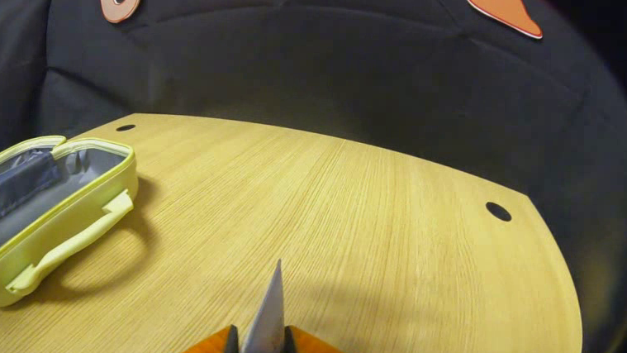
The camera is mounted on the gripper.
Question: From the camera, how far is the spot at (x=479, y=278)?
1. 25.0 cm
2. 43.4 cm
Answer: 1

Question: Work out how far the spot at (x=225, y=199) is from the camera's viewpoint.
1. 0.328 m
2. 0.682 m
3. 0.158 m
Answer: 1

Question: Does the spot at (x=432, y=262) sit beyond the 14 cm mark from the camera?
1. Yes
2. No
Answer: 1

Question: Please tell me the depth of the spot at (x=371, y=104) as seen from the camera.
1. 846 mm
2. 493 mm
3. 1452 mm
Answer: 2

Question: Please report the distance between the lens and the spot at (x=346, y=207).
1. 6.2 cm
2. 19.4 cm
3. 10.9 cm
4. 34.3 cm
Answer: 4

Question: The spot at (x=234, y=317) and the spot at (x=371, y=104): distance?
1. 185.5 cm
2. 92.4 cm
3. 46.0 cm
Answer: 3

